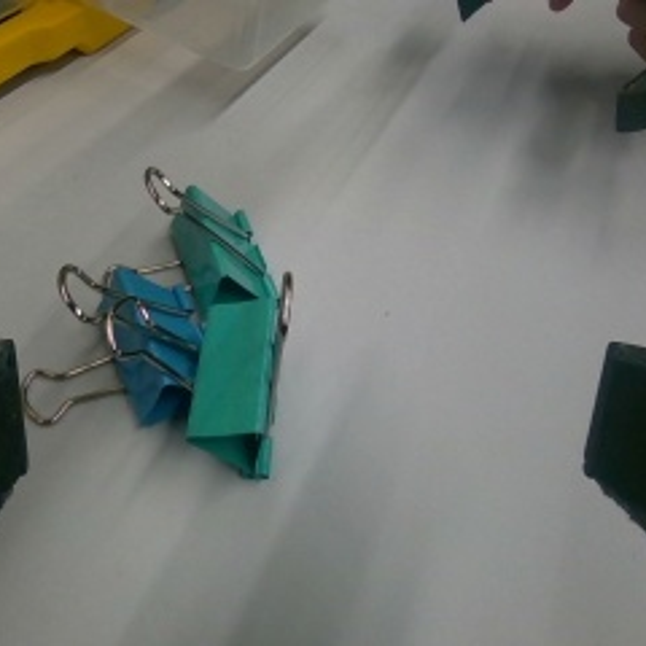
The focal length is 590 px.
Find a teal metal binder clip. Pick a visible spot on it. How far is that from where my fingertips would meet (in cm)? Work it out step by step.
Where the fingertips would meet: at (303, 362), depth ≈ 11.4 cm
Teal metal binder clip: at (211, 232), depth ≈ 18.0 cm
Ahead = object depth − fingertip depth = 18.0 − 11.4 = 6.6 cm
Right of the fingertips ≈ -2.3 cm
Down from the fingertips ≈ -3.5 cm
Distance = √(ahead² + right² + down²) = √(6.6² + (-2.3)² + (-3.5)²) = 7.8 cm
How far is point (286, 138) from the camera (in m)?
0.256
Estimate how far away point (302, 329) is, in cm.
19.3
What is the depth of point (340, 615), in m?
0.141
